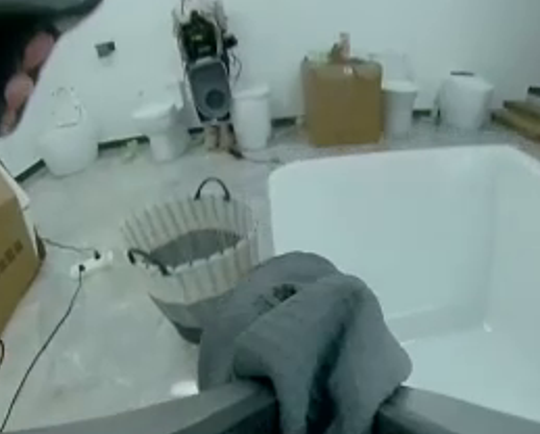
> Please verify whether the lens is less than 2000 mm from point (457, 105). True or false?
False
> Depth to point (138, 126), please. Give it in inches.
Approx. 99.0 in
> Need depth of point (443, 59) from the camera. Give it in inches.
Approx. 109.9 in
